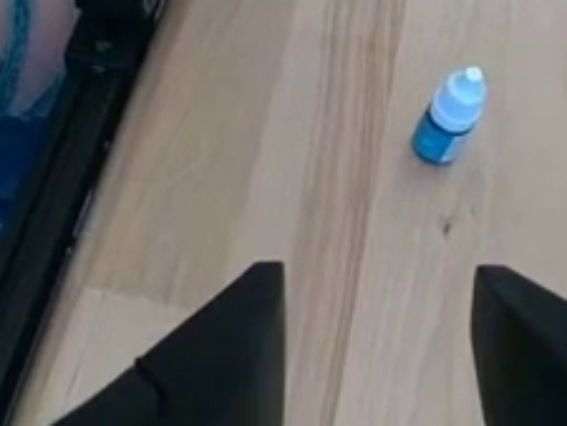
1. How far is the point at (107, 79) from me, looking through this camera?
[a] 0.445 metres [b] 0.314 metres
[b] 0.314 metres
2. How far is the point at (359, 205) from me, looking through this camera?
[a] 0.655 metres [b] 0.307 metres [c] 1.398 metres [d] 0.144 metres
[b] 0.307 metres
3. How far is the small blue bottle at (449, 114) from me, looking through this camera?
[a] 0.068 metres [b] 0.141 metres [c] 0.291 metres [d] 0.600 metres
[c] 0.291 metres
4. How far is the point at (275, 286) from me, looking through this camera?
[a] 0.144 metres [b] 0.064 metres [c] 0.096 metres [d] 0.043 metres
[c] 0.096 metres
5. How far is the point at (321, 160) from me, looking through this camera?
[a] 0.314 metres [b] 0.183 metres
[a] 0.314 metres
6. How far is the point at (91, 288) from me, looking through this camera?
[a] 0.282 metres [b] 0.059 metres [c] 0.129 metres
[a] 0.282 metres
